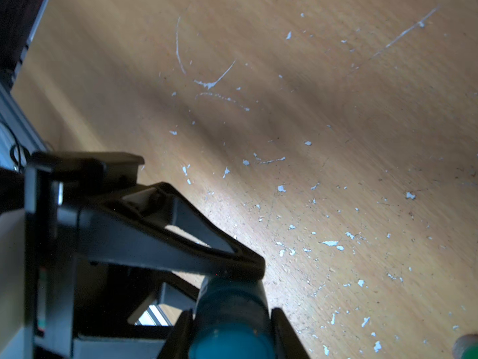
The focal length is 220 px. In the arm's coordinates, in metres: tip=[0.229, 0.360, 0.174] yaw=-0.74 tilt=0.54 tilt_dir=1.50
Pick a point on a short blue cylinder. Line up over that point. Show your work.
Short blue cylinder: pixel (231, 345)
Going straight down, the gripper lands at: (225, 322)
Error right in the picture ≈ 0.008 m
Error up in the picture ≈ 0.002 m
Picture right, in the arm's axes = (cos(yaw), sin(yaw)) = (cos(-0.74), sin(-0.74)) = (0.738, -0.674)
Picture up, in the arm's axes = (-sin(yaw), cos(yaw)) = (0.674, 0.738)
Move = error right × picture right + error up × picture up = 0.008 × (0.738, -0.674) + 0.002 × (0.674, 0.738) = (0.007, -0.004) m
New position = tip + move = (0.229, 0.360) + (0.007, -0.004) = (0.236, 0.356) m
Length of the move = √(0.007² + (-0.004)²) = 0.008 m
Lined up already (within 0.02 m)? 0.008 < 0.02, so yes
